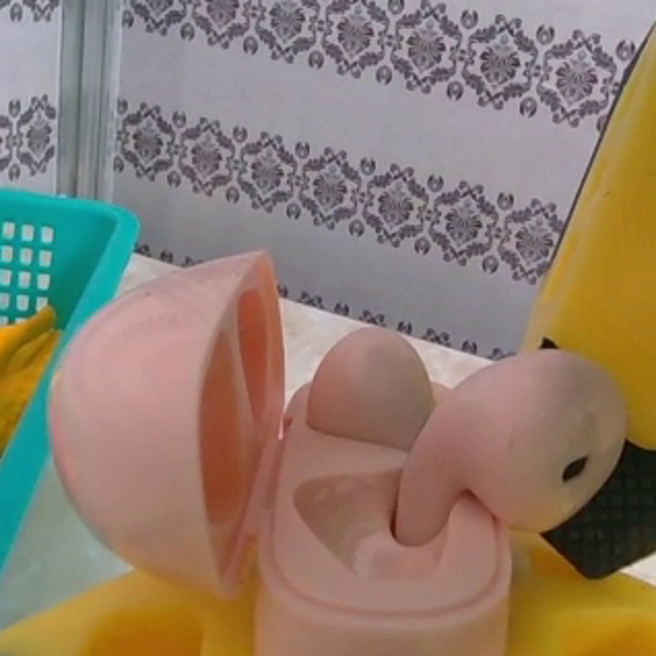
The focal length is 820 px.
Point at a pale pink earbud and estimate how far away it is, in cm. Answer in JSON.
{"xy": [529, 436], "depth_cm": 6.6}
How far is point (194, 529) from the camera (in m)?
0.060
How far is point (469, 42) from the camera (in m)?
0.626
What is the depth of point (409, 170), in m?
0.671
